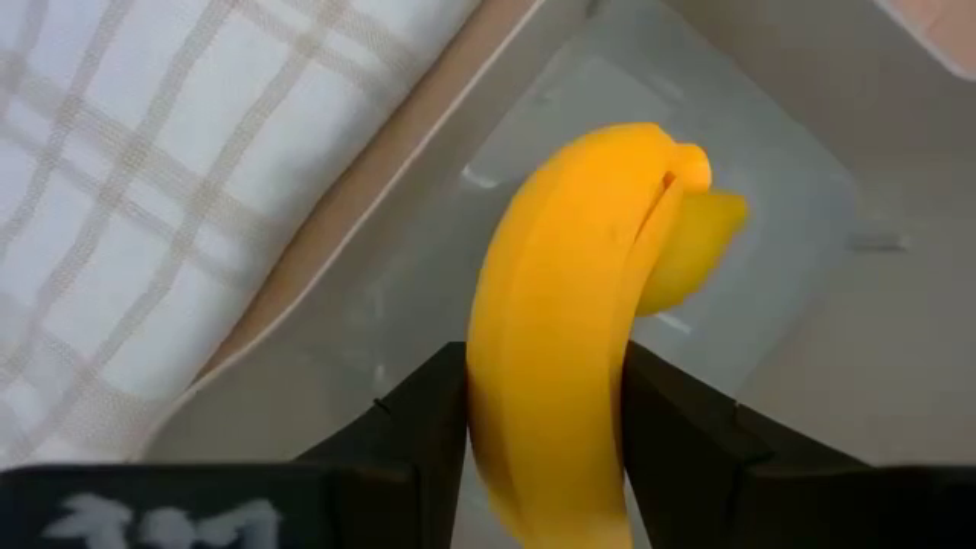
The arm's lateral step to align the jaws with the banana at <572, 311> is 0.3 centimetres to the right.
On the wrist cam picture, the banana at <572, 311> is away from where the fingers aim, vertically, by 2.2 centimetres up.
